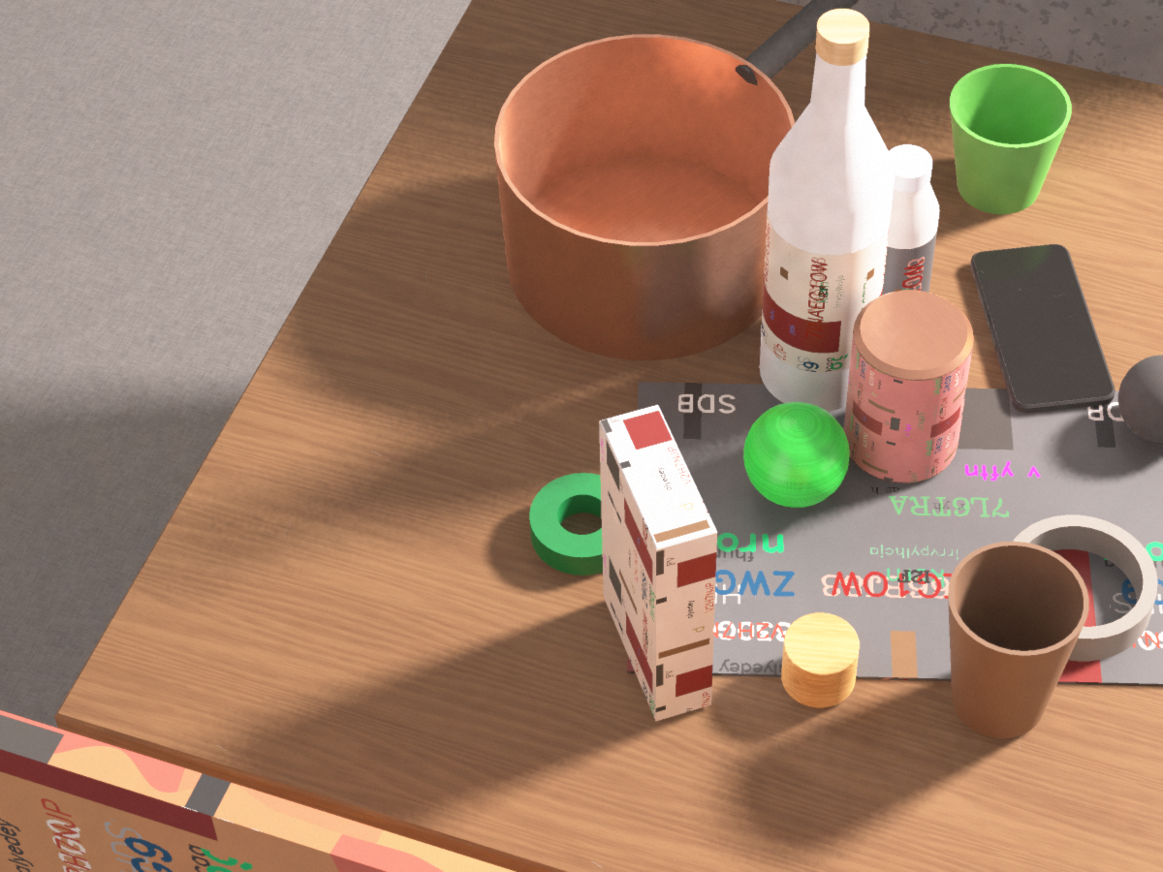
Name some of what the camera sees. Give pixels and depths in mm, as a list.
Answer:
- can (907, 385): 1527 mm
- box (657, 561): 1371 mm

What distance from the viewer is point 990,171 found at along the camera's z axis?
171.9 cm

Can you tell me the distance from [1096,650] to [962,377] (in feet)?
0.608

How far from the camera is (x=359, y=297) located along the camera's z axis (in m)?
1.722

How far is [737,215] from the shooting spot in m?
1.758

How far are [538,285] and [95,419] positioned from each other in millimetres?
1033

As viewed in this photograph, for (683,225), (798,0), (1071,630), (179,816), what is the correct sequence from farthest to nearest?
(798,0) → (683,225) → (1071,630) → (179,816)

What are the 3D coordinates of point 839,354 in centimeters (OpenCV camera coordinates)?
(16.5, -5.2, 160.2)

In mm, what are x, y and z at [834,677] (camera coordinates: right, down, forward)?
(150, 143, 1476)

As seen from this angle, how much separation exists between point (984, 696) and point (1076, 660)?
0.098 meters

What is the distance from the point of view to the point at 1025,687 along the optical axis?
1428mm

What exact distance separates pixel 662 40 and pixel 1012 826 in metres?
0.597

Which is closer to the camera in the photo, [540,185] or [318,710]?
[318,710]

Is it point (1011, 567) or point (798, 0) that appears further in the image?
point (798, 0)

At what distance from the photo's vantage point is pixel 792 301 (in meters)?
1.572

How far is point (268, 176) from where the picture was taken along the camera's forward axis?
2800mm

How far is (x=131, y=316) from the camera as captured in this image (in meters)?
2.672

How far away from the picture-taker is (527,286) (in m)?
1.684
